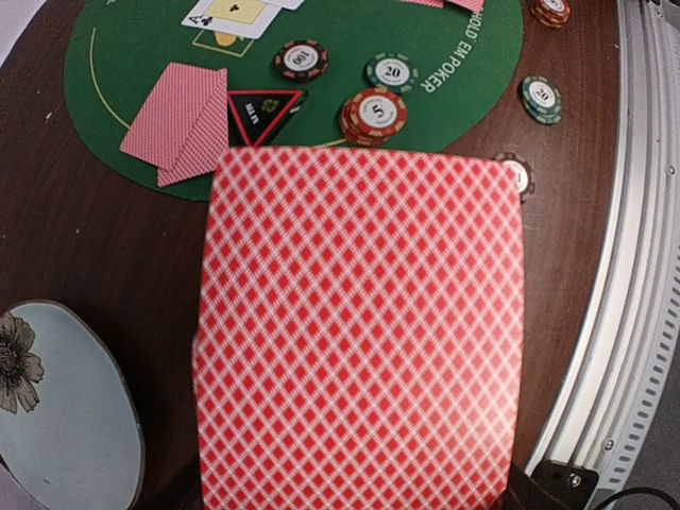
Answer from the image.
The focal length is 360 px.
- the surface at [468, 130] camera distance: 0.25 m
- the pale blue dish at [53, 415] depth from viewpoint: 0.21 m
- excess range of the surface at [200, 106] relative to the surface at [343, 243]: 0.18 m
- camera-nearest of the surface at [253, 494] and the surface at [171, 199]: the surface at [253, 494]
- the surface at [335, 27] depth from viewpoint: 0.26 m
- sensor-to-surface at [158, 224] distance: 0.24 m
